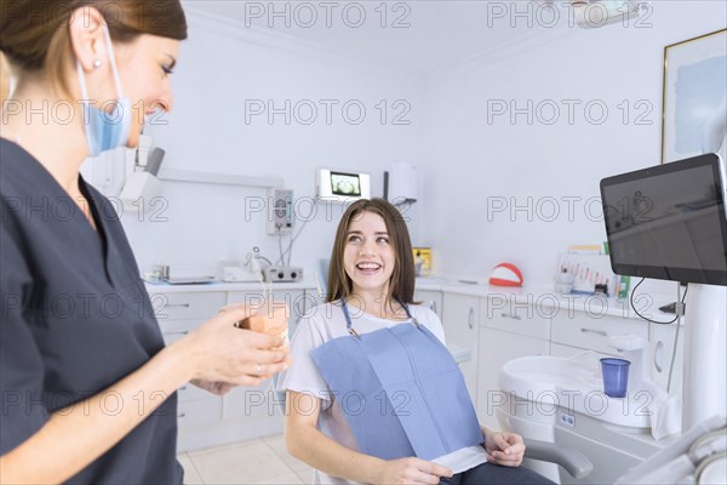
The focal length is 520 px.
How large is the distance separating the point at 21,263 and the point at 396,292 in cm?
127

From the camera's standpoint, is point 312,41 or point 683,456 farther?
point 312,41

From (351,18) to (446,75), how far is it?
3.71 feet

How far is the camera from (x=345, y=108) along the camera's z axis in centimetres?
407

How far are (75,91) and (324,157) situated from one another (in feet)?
10.8

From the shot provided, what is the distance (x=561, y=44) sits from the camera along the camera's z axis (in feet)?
11.3

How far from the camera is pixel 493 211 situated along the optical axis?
12.6 feet

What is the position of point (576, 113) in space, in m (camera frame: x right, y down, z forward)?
(1.36, -0.83, 3.35)

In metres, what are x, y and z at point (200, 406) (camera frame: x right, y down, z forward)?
(-0.92, 0.92, 2.94)

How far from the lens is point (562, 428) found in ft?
4.52

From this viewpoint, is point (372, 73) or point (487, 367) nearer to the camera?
point (487, 367)

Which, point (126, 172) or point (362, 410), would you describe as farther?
point (126, 172)

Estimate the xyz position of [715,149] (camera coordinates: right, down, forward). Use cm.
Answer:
(74, -19, 109)

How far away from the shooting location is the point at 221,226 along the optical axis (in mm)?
3508

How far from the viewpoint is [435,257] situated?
434 centimetres

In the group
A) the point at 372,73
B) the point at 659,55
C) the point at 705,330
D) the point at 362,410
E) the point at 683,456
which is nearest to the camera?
the point at 683,456

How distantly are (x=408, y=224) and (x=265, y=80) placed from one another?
5.31 feet

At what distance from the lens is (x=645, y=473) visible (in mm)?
625

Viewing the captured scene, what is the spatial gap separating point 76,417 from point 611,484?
1185mm

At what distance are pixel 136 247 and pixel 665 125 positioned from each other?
3.16m

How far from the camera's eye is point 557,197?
11.3 feet

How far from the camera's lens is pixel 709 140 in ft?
3.63

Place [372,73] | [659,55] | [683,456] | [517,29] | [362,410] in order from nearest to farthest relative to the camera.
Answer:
[683,456]
[362,410]
[659,55]
[517,29]
[372,73]
